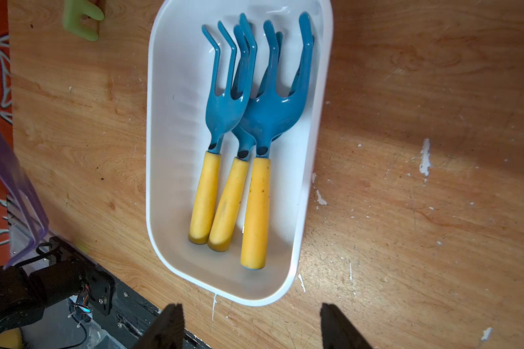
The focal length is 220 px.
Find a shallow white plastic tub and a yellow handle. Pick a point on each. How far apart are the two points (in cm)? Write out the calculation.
Shallow white plastic tub: at (180, 50), depth ≈ 22.2 cm
Yellow handle: at (257, 214), depth ≈ 21.1 cm
Offset in the image plane ≈ 17.1 cm
Depth offset = 22.2 - 21.1 = 1.1 cm
Total distance = √(offset in the image plane² + depth offset²) = √(17.1² + 1.1²) = 17.1 cm
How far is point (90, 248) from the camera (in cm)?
40.9
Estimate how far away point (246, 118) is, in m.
0.214
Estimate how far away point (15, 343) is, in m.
0.586
